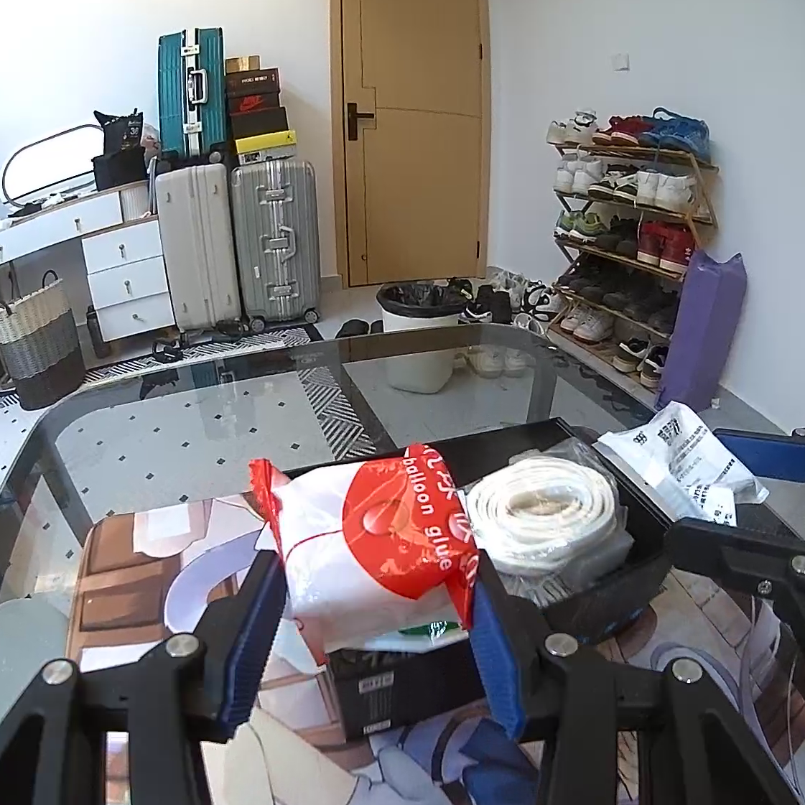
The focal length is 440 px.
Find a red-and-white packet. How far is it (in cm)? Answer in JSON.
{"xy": [374, 540], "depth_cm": 10.6}
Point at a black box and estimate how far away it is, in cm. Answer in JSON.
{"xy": [258, 122], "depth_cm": 141.7}
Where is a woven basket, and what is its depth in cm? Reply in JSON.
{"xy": [35, 329], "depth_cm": 121.1}
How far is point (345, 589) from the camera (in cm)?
9.9
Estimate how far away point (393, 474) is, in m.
0.122
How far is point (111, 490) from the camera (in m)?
0.329
